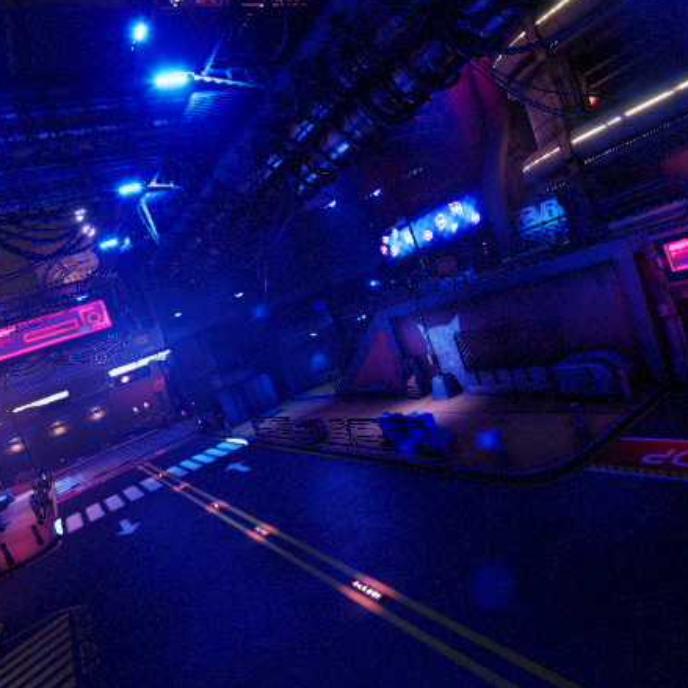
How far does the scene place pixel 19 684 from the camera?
12201 millimetres

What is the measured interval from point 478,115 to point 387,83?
24.5 m

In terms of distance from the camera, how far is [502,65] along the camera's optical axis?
72.8 ft

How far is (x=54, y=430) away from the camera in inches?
2665

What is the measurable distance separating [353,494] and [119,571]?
8.62 m

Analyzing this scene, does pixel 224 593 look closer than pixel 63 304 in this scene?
Yes

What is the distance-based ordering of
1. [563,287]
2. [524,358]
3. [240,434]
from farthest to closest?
[240,434] → [524,358] → [563,287]

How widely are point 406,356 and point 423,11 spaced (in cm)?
1641

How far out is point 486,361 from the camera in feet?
67.9

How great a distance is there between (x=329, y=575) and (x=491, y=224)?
89.4 feet

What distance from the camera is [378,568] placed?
11.3 metres

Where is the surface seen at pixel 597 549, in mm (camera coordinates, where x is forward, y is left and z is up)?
(9148, -4795, -3885)

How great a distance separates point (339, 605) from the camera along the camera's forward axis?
34.3 feet

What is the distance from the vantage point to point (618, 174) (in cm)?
2050

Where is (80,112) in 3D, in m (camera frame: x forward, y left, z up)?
(23.03, 11.60, 10.19)

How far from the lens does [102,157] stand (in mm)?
24104

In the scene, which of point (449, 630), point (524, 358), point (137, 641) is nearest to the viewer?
point (449, 630)

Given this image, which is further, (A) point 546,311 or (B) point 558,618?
(A) point 546,311

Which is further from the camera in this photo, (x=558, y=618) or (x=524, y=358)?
(x=524, y=358)

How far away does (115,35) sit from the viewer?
2138 cm

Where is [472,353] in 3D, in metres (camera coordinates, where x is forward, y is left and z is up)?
(21.84, -5.66, -0.46)

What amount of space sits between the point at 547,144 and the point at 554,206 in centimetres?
1534

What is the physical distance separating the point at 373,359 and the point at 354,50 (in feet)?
55.4
